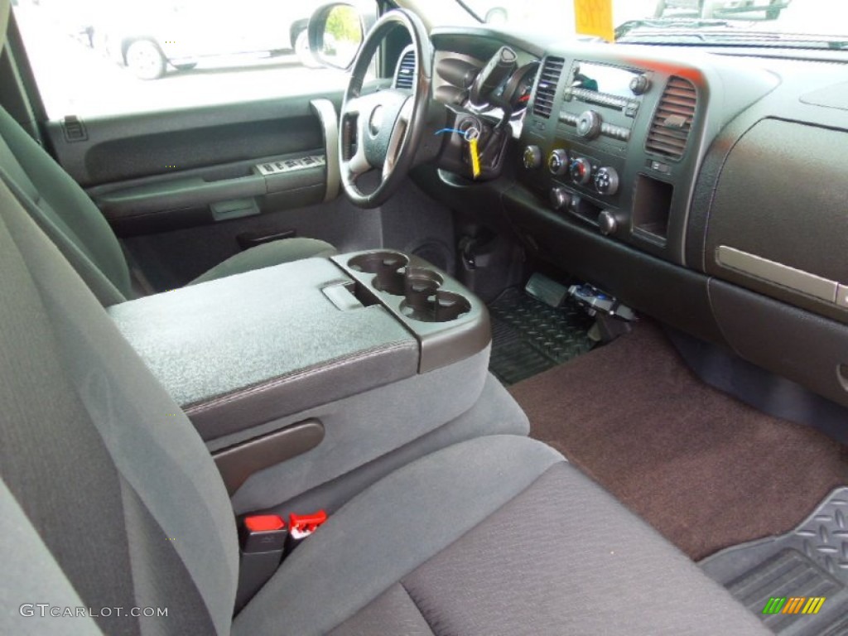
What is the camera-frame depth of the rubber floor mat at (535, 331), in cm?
207.6
